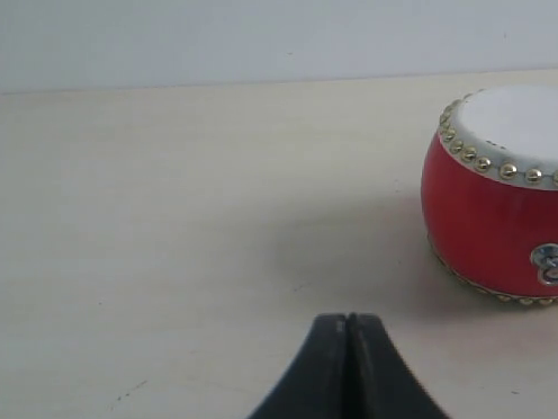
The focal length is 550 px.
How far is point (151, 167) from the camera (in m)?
0.492
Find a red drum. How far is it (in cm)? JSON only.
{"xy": [534, 203], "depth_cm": 29.9}
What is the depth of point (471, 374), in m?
0.312
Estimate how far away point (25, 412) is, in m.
0.296
